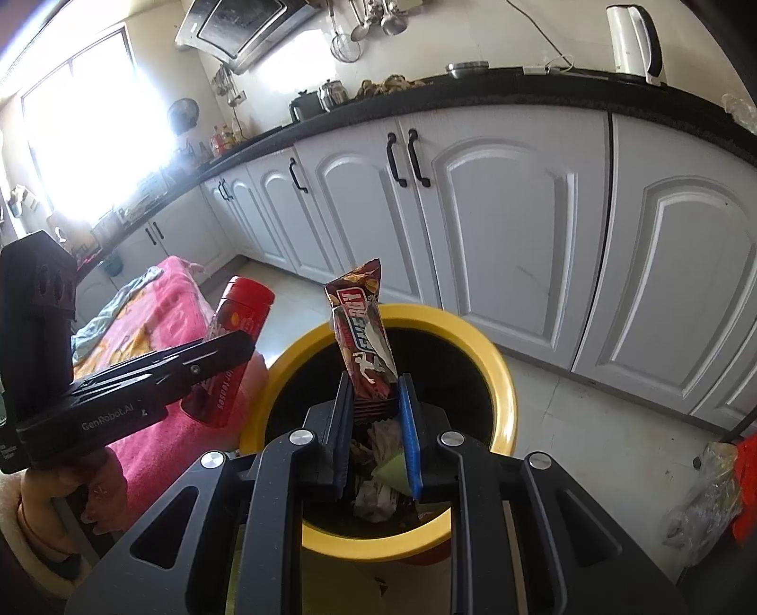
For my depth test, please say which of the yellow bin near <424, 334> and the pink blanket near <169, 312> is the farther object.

pink blanket

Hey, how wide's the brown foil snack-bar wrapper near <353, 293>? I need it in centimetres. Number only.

2.3

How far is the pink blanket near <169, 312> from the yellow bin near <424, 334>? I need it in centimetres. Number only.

44.2

